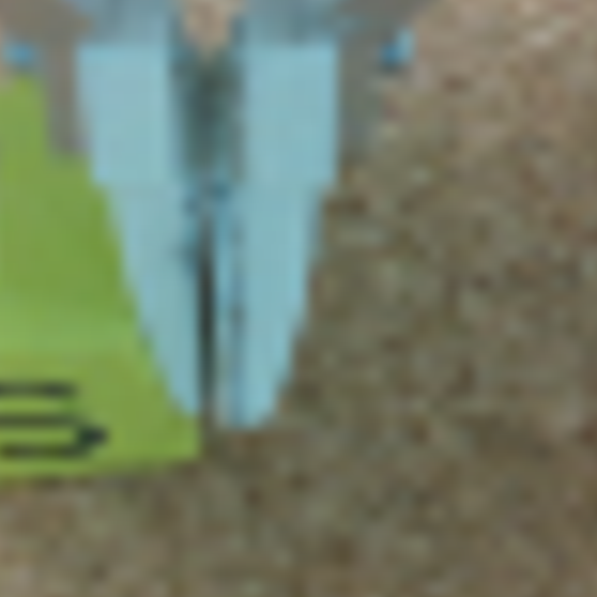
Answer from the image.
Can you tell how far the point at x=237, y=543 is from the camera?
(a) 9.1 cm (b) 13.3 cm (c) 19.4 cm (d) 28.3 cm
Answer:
c
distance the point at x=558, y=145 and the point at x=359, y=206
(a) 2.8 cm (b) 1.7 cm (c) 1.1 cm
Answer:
a
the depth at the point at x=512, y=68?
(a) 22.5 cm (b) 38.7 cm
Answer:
a
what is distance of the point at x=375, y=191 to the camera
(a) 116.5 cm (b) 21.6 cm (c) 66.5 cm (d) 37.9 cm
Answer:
b
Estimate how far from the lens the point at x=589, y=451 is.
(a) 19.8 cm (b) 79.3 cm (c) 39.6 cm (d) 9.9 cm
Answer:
a
